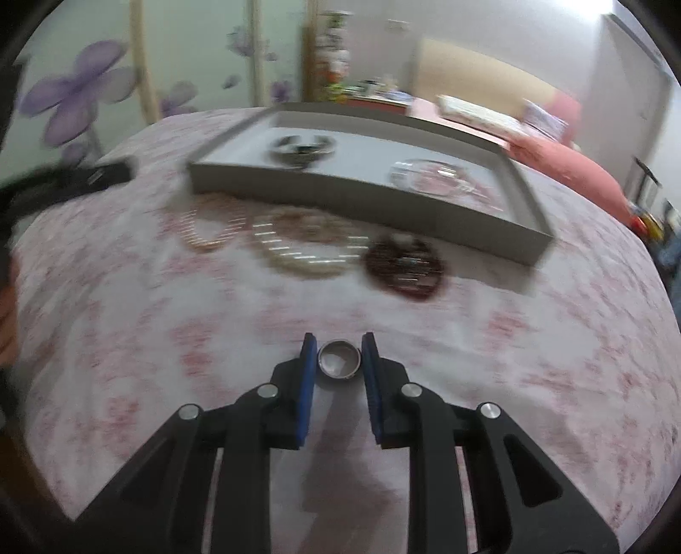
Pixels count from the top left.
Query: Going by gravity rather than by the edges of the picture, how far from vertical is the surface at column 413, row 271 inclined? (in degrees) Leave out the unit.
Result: 73
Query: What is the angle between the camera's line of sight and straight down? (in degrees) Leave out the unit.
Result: 39
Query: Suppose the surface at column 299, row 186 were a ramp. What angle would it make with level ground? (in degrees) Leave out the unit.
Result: 86
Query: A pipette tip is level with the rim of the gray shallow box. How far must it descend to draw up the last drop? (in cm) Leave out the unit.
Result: 3.2
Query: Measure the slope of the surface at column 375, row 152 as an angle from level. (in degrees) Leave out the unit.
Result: 1
